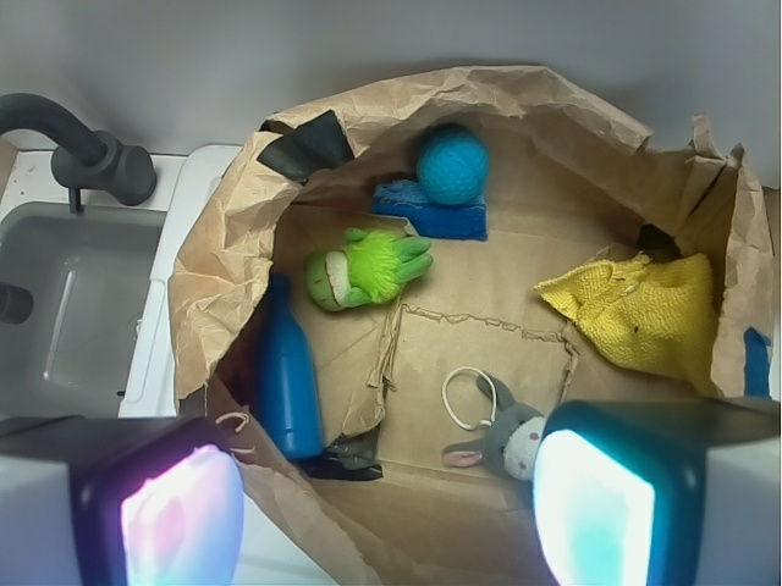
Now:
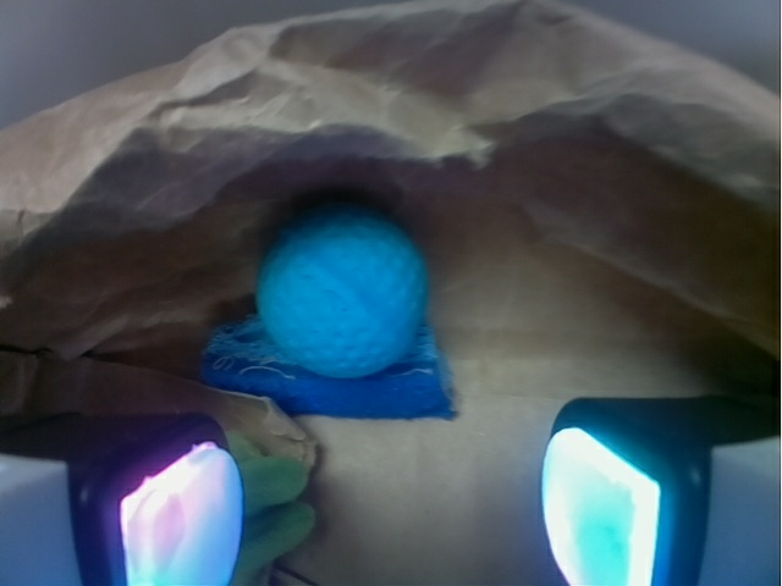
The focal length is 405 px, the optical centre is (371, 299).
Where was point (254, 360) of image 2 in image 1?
[400, 200]
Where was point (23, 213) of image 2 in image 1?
[394, 117]
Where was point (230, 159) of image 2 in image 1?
[449, 109]
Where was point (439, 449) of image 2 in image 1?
[477, 253]
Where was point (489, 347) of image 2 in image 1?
[504, 209]
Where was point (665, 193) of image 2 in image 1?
[582, 136]
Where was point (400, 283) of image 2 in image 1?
[482, 163]
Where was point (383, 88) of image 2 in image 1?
[495, 90]
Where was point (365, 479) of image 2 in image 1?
[442, 264]
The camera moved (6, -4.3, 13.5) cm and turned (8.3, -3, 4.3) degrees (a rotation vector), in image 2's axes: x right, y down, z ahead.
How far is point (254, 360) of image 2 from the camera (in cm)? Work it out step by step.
Match in image 1: (400, 200)
Lens distortion: small
Corrected for the turn = (400, 200) rotated by (-8.3, 3, -4.3) degrees = (415, 257)
Disparity in x = 415 - 254 = 161 px
Pixels from centre = 415 - 371 = 44 px
Depth = (focal length * move right - pixels from centre * move ahead) / disparity = (405 * 6 - 44 * 13.5) / 161 = (2430 - 594) / 161 = 1836 / 161 = 11.4 cm
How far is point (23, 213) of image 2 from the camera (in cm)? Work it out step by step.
Match in image 1: (394, 117)
Lens distortion: too large to triangulate
Estimated depth ~ 4.9 cm
